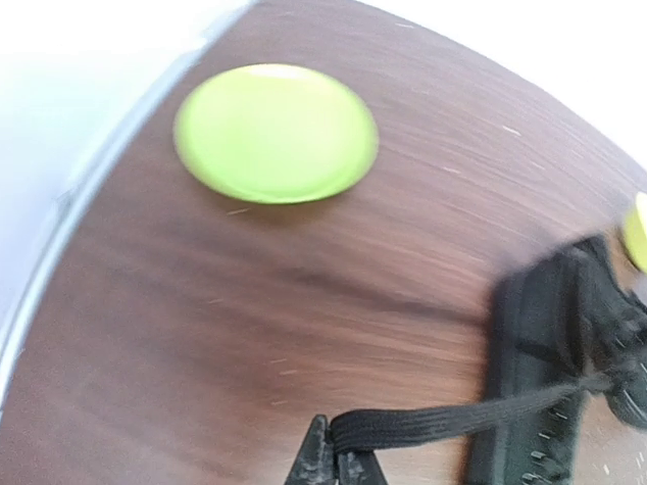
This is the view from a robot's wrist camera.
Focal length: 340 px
Q1. Looking at this photo, what's the depth of pixel column 142, row 254?
A1. Looks like 21.2 centimeters.

Q2. Pixel column 362, row 395 closer than 9 centimeters to the lens? Reply YES or NO.
A2. NO

Q3. If I'm looking through this camera, how far away is pixel column 259, row 94?
A3. Approximately 28.4 centimeters.

